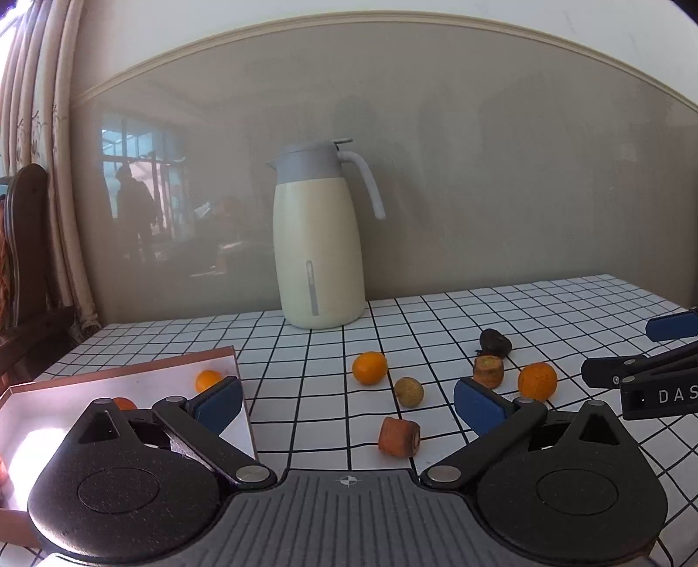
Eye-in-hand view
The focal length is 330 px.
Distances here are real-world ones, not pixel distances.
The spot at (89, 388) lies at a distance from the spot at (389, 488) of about 15.2 inches.
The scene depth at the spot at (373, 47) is 18.9 inches.
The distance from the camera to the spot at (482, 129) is 20.8 inches.
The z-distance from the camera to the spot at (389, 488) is 2.3 inches.
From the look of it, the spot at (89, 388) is 11.0 inches from the camera.
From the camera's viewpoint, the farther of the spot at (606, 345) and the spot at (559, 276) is the spot at (559, 276).
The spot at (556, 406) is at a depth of 9.8 inches.
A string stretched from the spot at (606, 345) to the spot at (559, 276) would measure 13.2 inches.
